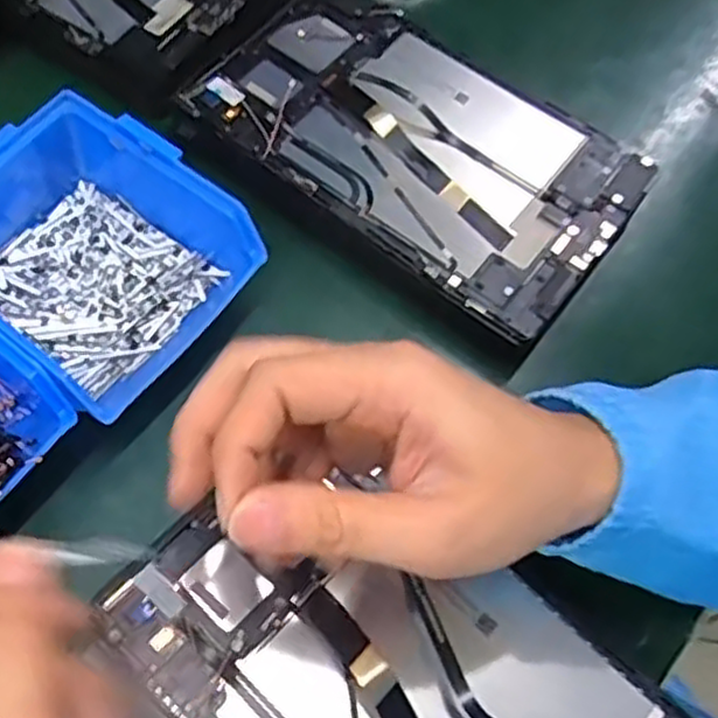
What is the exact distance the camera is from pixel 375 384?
248 millimetres

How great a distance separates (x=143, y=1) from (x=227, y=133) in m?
0.136

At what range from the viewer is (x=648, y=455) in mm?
284

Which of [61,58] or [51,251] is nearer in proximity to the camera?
[51,251]

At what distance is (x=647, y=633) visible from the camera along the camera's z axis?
0.378 m

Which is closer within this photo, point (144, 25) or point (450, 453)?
point (450, 453)

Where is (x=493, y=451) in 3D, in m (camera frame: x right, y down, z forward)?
(0.042, 0.029, 0.256)

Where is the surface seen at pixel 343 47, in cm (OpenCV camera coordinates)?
(-1.1, -18.9, 49.1)

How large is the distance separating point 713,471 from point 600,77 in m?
0.322

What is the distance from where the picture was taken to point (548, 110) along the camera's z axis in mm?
490

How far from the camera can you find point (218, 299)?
41.5cm

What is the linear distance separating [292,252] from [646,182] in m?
0.201

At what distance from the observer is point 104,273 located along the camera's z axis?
0.418 metres

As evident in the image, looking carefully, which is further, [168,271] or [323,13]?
[323,13]

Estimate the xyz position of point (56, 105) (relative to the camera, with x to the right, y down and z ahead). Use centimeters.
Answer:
(-15.6, -13.1, 40.0)

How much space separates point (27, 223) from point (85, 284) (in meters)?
0.056

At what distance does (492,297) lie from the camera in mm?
423

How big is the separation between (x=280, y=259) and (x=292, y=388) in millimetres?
215

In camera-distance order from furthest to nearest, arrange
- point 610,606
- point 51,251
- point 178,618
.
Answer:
1. point 51,251
2. point 610,606
3. point 178,618

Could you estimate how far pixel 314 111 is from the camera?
467 millimetres

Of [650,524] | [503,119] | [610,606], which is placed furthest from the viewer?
[503,119]

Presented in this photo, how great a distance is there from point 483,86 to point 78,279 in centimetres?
26.6

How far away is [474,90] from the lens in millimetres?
494
